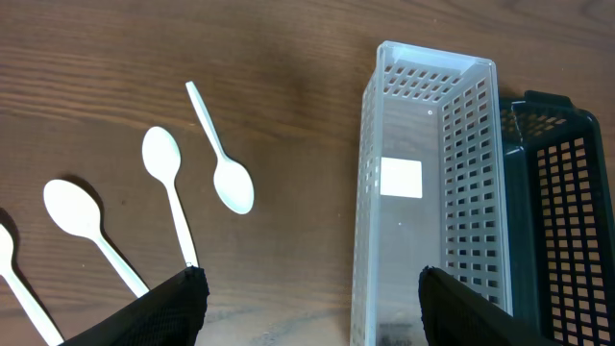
Looking at the white container seen at (432, 198) and the basket seen at (558, 197), the one lying closer to the gripper's fingertips is the white container.
Horizontal move in the image needed to bring the white spoon seen at (35, 311) to the basket seen at (558, 197): right.
The vertical direction in the picture that takes the white spoon seen at (35, 311) to the basket seen at (558, 197) is up.
